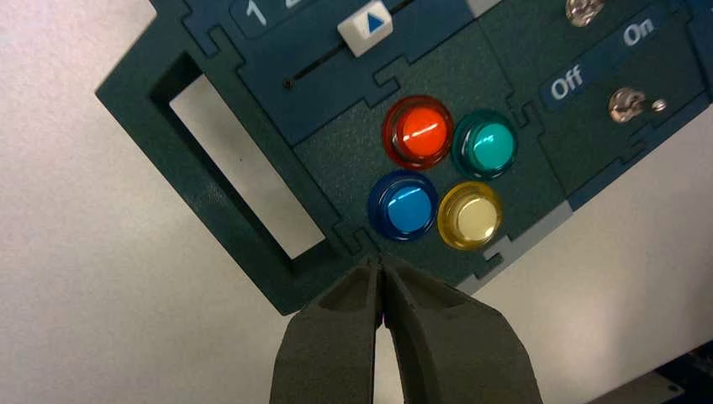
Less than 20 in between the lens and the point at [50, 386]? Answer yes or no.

Yes.

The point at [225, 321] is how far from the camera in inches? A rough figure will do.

10 in.

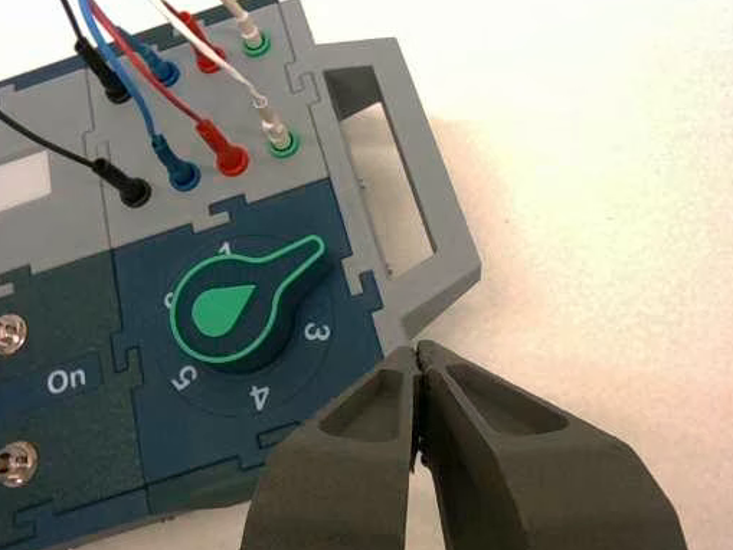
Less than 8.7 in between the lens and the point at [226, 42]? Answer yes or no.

No.

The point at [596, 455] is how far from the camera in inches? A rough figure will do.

3 in.

